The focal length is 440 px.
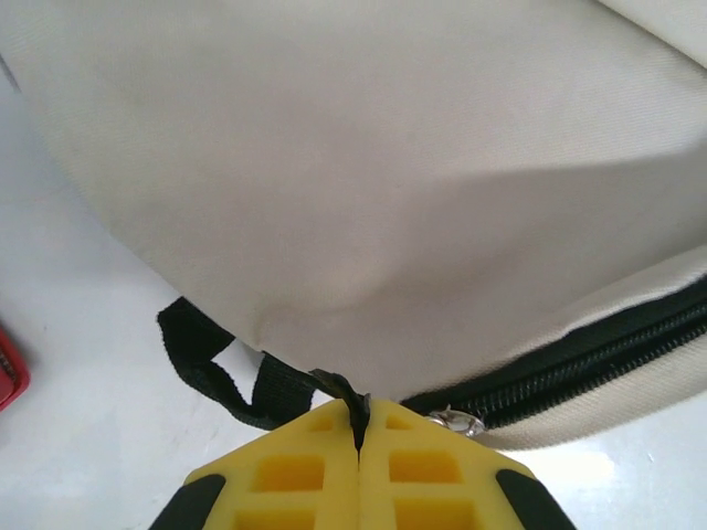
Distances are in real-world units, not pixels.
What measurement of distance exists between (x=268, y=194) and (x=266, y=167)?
11mm

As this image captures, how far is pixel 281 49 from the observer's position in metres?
0.169

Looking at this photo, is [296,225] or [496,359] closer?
[496,359]

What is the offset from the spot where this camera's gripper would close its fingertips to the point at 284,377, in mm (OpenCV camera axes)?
(-26, 5, 58)

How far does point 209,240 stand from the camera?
0.171 metres

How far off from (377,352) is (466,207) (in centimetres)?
6.7

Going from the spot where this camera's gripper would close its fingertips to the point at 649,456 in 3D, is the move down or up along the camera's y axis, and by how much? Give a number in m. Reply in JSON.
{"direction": "down", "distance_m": 0.047}

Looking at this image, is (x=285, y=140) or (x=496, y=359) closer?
(x=496, y=359)

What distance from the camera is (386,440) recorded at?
2.89 inches

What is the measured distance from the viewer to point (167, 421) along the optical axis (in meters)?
0.177

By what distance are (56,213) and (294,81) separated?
4.31 inches

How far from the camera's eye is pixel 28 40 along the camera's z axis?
6.61 inches

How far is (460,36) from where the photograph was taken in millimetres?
168

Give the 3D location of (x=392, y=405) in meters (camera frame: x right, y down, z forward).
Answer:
(0.008, 0.029, 0.087)

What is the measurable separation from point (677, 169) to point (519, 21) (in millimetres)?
84

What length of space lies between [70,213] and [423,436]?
6.64 inches

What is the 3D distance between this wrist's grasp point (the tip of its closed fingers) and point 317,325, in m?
0.079

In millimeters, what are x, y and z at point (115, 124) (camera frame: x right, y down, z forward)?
(-95, -55, 170)

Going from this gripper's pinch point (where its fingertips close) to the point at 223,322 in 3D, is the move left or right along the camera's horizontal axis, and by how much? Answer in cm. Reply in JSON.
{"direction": "left", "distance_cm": 5.3}

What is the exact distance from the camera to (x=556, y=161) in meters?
0.171

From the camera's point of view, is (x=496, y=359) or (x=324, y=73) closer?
(x=496, y=359)

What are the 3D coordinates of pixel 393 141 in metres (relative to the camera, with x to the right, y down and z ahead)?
(0.016, -0.048, 0.173)

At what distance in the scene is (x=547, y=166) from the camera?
0.562ft

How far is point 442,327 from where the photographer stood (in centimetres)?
17.0

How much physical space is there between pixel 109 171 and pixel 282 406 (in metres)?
0.115
